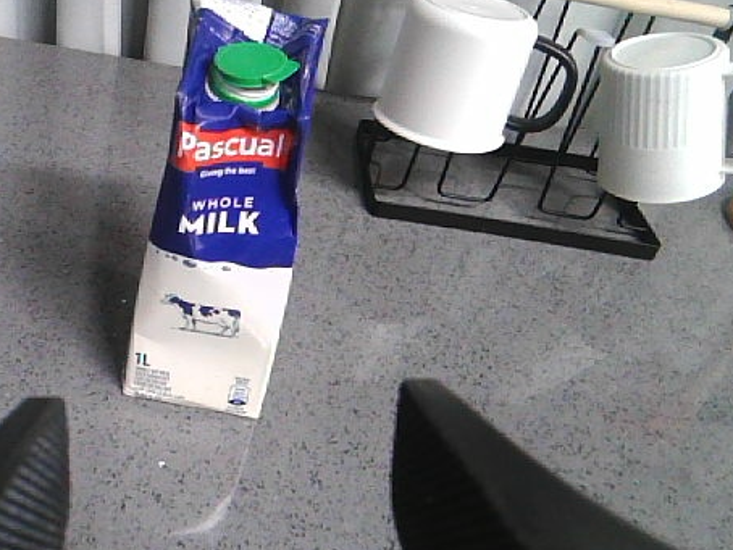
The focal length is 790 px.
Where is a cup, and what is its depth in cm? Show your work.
Pixel: (661, 108)
Edge pixels: (682, 33), (682, 200)
Size in the image = 200 - 33 = 167 px
Actual size: about 11.7 cm
Distance = focal length * actual size / size in the image = 790 * 11.7 / 167 = 55.3 cm
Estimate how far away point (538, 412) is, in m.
0.47
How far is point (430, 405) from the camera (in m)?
0.10
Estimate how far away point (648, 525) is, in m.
0.42
